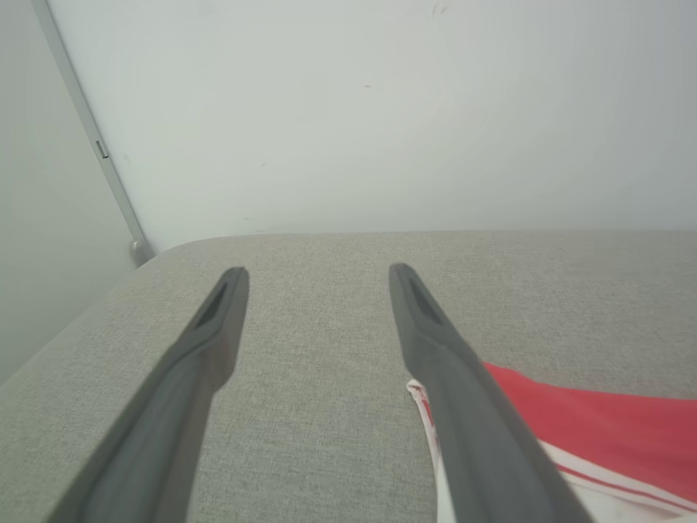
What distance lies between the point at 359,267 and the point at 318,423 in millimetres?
190

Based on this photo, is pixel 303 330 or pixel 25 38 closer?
pixel 303 330

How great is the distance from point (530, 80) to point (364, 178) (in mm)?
298

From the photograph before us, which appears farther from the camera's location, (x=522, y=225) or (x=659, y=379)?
(x=522, y=225)

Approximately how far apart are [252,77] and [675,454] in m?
0.677

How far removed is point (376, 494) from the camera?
0.195 m

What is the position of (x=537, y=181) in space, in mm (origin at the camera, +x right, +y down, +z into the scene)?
(316, -134, 592)

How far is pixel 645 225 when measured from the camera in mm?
593

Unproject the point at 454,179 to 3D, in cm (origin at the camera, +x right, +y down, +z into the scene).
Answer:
(18.6, -14.4, 61.9)

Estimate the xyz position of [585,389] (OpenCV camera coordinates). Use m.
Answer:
(0.152, 0.082, 0.230)

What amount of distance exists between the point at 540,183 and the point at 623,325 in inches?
15.12

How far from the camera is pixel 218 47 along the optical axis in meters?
0.577

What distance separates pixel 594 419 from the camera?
209mm

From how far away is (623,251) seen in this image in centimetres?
36.6

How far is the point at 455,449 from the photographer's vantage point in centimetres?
6.3

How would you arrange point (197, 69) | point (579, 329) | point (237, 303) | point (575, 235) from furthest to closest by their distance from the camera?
point (197, 69)
point (575, 235)
point (579, 329)
point (237, 303)

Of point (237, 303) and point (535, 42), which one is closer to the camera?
point (237, 303)

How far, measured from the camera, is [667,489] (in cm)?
16.8

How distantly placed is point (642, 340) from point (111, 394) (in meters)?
0.405

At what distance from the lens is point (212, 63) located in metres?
0.594

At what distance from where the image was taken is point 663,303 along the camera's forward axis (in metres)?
0.288

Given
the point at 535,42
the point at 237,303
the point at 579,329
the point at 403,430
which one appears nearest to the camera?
the point at 237,303

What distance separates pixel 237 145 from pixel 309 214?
192 mm
